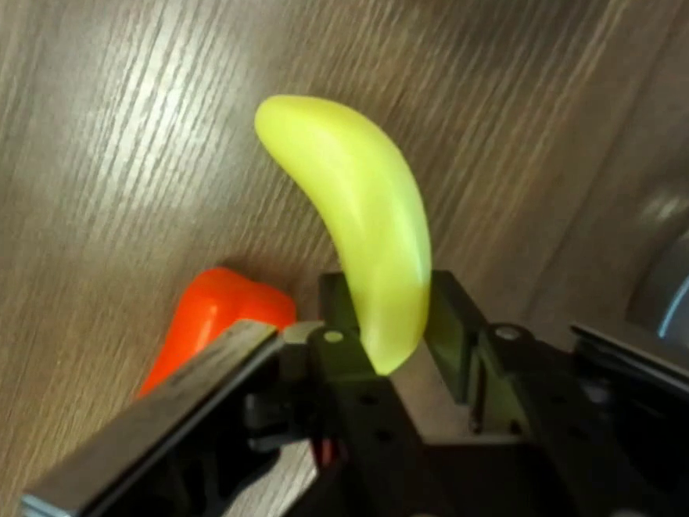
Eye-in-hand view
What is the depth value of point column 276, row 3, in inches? 7.1 in
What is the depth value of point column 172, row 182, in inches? 7.7 in
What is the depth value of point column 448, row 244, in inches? 7.9 in
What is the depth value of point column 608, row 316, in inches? 8.1 in
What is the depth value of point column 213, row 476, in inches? 4.2 in
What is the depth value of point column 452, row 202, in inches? 7.7 in
